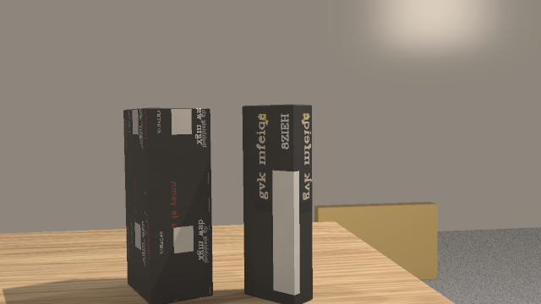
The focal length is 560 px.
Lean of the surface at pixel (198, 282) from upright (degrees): 0 degrees
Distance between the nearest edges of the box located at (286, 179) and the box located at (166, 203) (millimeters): 25 mm
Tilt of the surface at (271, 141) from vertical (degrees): 0 degrees
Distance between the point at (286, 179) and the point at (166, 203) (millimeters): 91 mm
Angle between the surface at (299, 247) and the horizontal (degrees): 90 degrees
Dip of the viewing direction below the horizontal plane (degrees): 3 degrees
